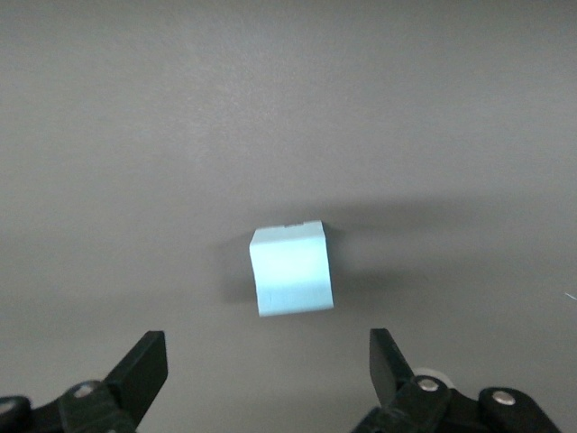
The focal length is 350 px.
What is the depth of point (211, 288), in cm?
34.0
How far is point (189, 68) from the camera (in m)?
0.303
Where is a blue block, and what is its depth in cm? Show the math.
Pixel: (289, 259)
Edges: (254, 273), (327, 264)
Size in pixels = sqrt((327 - 254)**2 + (273 - 264)**2) = 74 px
Physical size ~ 5.9 cm
Distance = focal length * physical size / size in pixels = 350 * 5.9 / 74 = 27.9 cm
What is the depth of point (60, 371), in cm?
35.8
